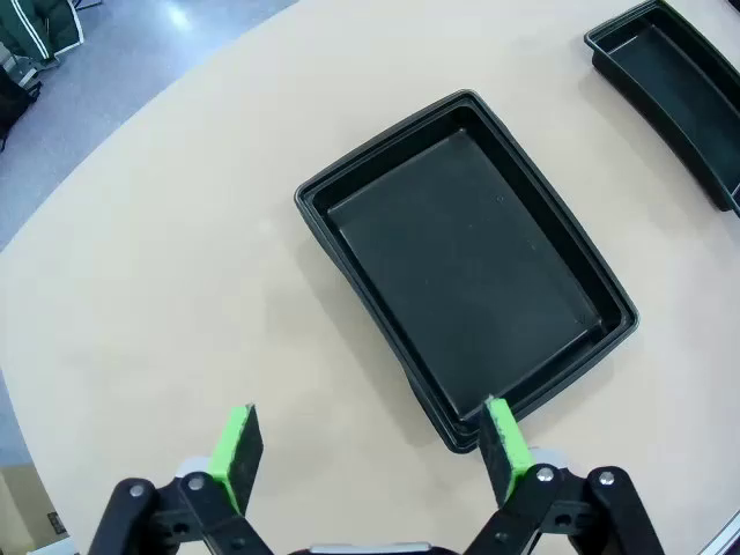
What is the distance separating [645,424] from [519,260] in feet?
0.482

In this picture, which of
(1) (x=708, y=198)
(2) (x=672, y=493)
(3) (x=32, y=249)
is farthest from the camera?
(3) (x=32, y=249)

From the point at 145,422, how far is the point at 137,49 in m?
1.878

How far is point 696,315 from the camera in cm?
23.7

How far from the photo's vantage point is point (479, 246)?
10.41 inches

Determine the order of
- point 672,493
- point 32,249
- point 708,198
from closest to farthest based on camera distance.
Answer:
point 672,493, point 708,198, point 32,249

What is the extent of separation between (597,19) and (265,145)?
0.321 meters

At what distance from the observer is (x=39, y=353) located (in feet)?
0.974

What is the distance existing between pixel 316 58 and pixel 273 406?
273mm

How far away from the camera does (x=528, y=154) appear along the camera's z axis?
0.274 meters

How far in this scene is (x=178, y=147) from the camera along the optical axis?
31.1 centimetres

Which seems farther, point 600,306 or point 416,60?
point 416,60

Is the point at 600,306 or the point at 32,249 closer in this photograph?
the point at 600,306

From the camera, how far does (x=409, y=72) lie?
0.297 meters

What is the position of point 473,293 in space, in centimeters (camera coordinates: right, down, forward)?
(6.5, 0.6, 26.0)

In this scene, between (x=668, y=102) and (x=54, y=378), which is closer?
(x=668, y=102)

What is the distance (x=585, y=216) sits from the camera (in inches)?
10.27

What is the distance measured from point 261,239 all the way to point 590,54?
31.0 centimetres

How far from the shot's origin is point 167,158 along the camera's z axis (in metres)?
0.310

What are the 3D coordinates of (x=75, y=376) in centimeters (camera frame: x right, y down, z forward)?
(-25.2, 7.9, 28.7)

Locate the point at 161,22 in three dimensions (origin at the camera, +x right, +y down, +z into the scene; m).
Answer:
(-0.958, -1.195, 1.473)

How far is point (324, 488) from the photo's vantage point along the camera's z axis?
0.820ft

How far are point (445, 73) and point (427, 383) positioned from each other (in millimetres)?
230
